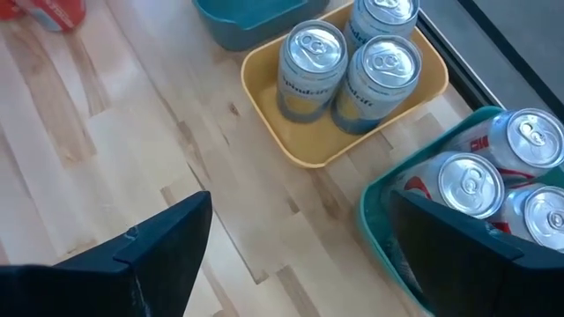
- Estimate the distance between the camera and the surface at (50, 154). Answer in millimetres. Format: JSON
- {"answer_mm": 348}
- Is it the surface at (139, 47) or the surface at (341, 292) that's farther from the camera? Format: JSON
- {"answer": "surface at (139, 47)"}
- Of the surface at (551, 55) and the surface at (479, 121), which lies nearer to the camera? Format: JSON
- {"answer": "surface at (479, 121)"}
